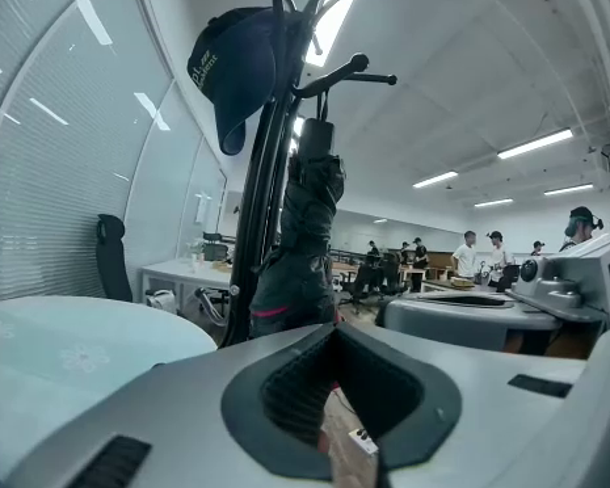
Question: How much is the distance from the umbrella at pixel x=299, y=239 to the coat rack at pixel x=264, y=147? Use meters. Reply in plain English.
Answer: Measured in 3D, the distance from the umbrella at pixel x=299, y=239 to the coat rack at pixel x=264, y=147 is 0.13 metres.

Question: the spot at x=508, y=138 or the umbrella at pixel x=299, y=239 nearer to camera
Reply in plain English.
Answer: Measured from the camera, the closer of the spot at x=508, y=138 and the umbrella at pixel x=299, y=239 is the umbrella at pixel x=299, y=239.

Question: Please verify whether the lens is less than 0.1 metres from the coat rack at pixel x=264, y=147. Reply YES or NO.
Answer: NO

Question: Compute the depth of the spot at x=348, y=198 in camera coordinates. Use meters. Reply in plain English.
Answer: The range from the camera to the spot at x=348, y=198 is 4.07 metres.

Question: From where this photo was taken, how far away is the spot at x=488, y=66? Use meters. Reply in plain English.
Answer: The camera depth at the spot at x=488, y=66 is 1.16 metres.

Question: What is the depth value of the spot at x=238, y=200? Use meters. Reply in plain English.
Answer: The camera sees the spot at x=238, y=200 at a depth of 3.90 metres.

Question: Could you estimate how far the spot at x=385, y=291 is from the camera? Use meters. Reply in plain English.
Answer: The estimated depth of the spot at x=385, y=291 from the camera is 3.73 metres.

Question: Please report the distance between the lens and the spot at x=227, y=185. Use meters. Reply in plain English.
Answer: The spot at x=227, y=185 has a depth from the camera of 3.88 metres.

